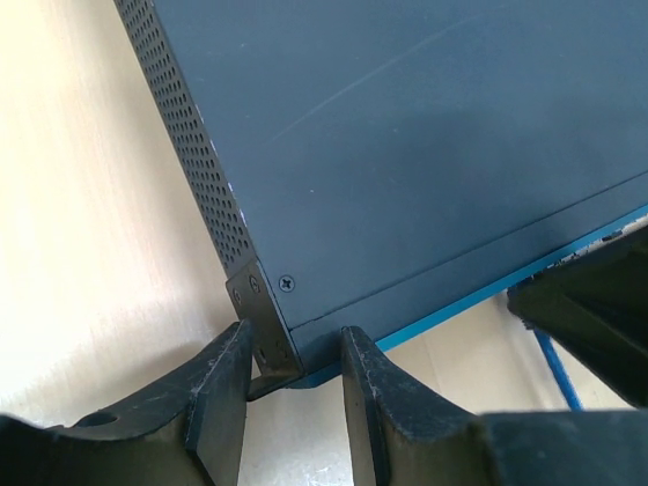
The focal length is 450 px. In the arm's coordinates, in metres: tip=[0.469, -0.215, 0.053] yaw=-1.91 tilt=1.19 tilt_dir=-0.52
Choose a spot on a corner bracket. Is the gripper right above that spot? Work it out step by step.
Corner bracket: at (260, 307)
Spot straight below the gripper: (298, 333)
Gap right in the picture ~ -0.012 m
Gap up in the picture ~ 0.009 m
Picture right, in the arm's axes = (cos(yaw), sin(yaw)) = (cos(-1.91), sin(-1.91)) = (-0.333, -0.943)
Picture up, in the arm's axes = (-sin(yaw), cos(yaw)) = (0.943, -0.333)
Move = gap right * picture right + gap up * picture up = -0.012 * (-0.333, -0.943) + 0.009 * (0.943, -0.333) = (0.012, 0.008) m
Goal = tip + move = (0.469, -0.215) + (0.012, 0.008) = (0.481, -0.207) m
Distance to move = sqrt(0.012**2 + 0.008**2) = 0.014 m
Lined up (within 0.02 m)? 0.014 < 0.02, so yes
